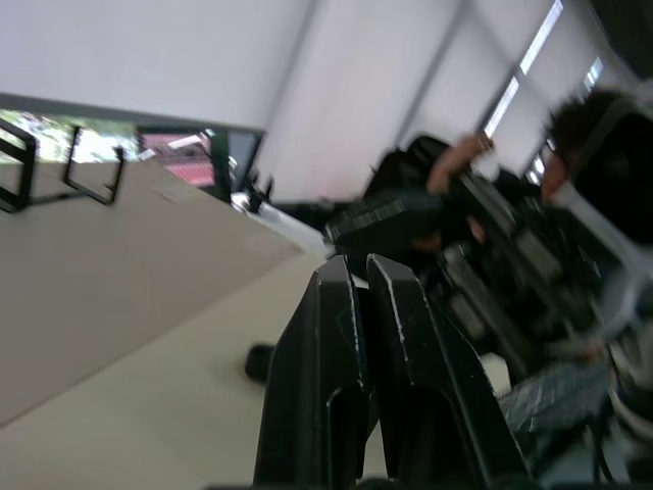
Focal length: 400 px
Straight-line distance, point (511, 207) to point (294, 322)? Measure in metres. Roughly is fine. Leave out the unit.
0.12
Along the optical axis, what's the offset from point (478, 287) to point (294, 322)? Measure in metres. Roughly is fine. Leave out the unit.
-0.09
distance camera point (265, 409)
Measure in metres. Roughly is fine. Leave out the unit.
0.06
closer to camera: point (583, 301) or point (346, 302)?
point (346, 302)
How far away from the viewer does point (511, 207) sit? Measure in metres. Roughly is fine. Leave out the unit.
0.16
